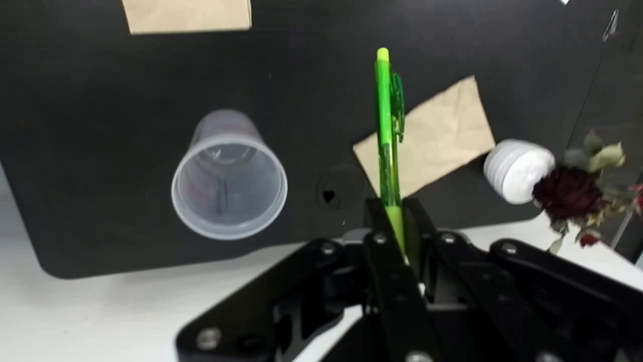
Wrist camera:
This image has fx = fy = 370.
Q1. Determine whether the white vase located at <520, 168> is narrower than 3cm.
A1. No

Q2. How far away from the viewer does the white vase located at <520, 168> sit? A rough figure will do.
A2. It's roughly 19in from the lens.

